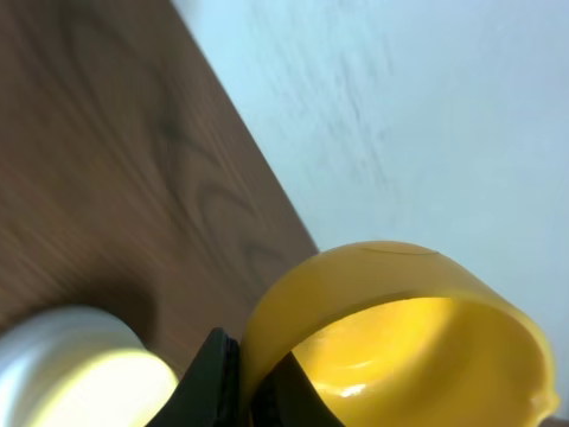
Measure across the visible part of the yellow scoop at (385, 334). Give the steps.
True size ~ 7.0 cm
Edge pixels: (244, 334), (542, 334)
Size in the image = 542 - 244 = 298 px
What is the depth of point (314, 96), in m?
0.377
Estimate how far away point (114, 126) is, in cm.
32.5
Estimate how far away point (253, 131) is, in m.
0.461
